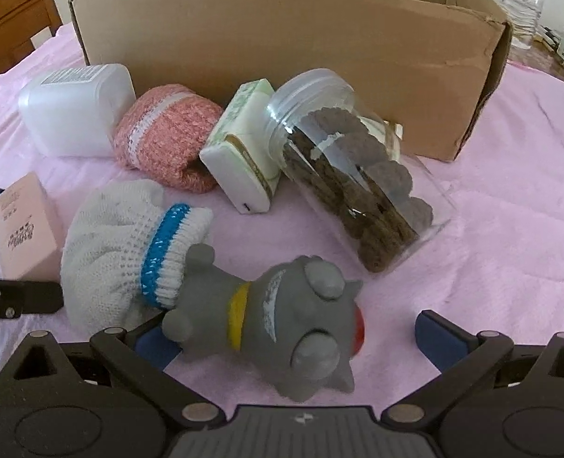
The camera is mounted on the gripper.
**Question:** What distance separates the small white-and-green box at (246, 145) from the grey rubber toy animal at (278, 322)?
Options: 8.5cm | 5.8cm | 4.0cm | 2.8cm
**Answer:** 8.5cm

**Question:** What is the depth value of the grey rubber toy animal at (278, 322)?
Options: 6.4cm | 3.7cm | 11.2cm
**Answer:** 11.2cm

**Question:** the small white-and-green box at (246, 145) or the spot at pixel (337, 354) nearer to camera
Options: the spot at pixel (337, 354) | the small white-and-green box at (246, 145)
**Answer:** the spot at pixel (337, 354)

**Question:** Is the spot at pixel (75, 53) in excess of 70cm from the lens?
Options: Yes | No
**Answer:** No

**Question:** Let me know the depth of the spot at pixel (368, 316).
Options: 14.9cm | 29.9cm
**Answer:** 14.9cm

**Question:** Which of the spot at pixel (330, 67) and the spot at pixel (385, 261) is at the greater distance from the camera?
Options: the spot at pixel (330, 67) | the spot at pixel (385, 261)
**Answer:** the spot at pixel (330, 67)

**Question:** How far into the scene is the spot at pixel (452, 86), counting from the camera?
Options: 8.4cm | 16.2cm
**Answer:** 16.2cm

